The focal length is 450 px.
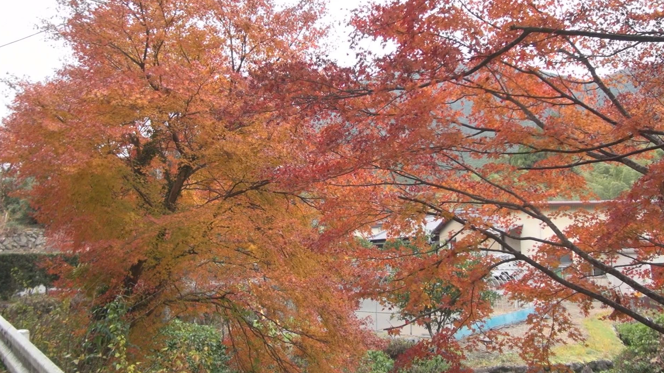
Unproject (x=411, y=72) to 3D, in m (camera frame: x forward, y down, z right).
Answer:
(3.86, -0.98, 0.68)

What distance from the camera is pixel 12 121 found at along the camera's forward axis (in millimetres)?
6659

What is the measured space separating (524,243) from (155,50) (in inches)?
717

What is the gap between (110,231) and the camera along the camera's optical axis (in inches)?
264

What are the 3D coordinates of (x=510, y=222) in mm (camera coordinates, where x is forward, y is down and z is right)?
(7502, 607, 2977)

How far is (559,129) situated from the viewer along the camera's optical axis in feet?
14.4

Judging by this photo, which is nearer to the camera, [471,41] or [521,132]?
[471,41]

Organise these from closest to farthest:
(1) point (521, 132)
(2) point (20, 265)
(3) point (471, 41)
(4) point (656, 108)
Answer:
(3) point (471, 41) < (1) point (521, 132) < (4) point (656, 108) < (2) point (20, 265)

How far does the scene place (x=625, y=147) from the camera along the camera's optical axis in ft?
19.1

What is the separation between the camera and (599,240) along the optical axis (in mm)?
5092

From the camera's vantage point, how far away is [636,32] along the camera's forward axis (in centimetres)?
428

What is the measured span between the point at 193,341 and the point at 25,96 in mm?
7596

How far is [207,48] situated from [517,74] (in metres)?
4.93

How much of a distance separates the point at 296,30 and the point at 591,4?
16.5ft

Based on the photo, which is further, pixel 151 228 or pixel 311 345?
pixel 311 345

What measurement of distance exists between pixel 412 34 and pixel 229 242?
14.2 ft

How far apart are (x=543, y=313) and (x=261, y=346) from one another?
4942 mm

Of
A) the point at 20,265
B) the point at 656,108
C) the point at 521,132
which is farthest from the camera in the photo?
the point at 20,265

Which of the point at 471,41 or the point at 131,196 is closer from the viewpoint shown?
the point at 471,41

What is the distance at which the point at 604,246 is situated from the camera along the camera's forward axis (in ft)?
16.9

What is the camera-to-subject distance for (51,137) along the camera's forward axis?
6.15m

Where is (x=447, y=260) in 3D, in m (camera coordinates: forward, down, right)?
(5.05, 0.83, 1.30)

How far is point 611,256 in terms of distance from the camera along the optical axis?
604 cm
